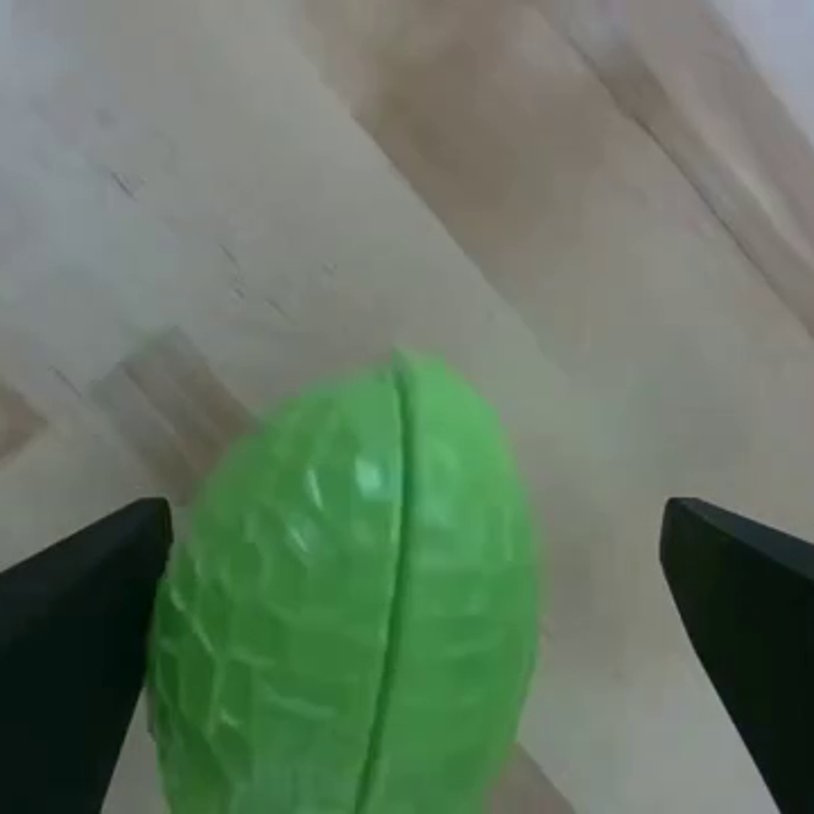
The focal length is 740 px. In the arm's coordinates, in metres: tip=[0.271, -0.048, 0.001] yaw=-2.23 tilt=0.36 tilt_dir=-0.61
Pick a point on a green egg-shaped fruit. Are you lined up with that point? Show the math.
Green egg-shaped fruit: at (344, 636)
Spot straight below the gripper: (440, 528)
Offset right in the image ≈ -0.012 m
Offset up in the image ≈ -0.006 m
Image right, in the arm's axes = (cos(yaw), sin(yaw)) = (cos(-2.23), sin(-2.23)) = (-0.612, -0.790)
Image up, in the arm's axes = (-sin(yaw), cos(yaw)) = (0.790, -0.612)
Move = offset right · image right + offset up · image up = -0.012 · (-0.612, -0.790) + (-0.006) · (0.790, -0.612) = (0.003, 0.013) m
Target = tip + move = (0.271, -0.048) + (0.003, 0.013) = (0.274, -0.035) m
Length of the move = √(0.003² + 0.013²) = 0.013 m
Lined up (within 0.02 m)? 0.013 < 0.02, so yes
